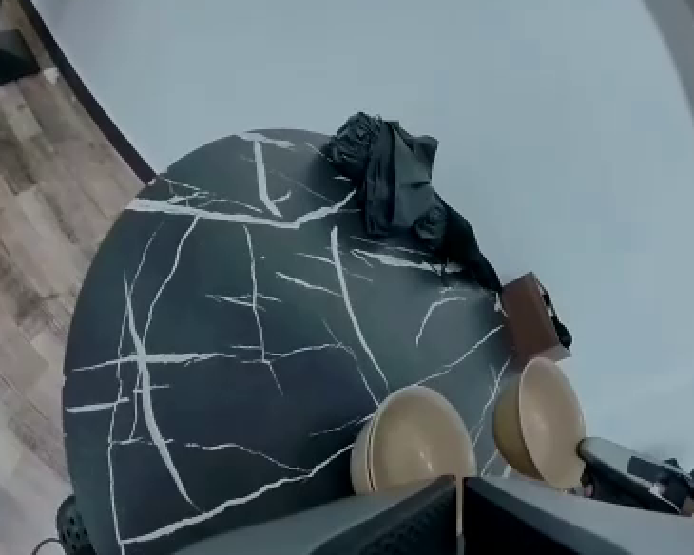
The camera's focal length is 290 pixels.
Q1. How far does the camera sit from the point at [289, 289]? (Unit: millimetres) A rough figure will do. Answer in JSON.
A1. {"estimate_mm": 252}

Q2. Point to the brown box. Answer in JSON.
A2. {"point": [529, 312]}

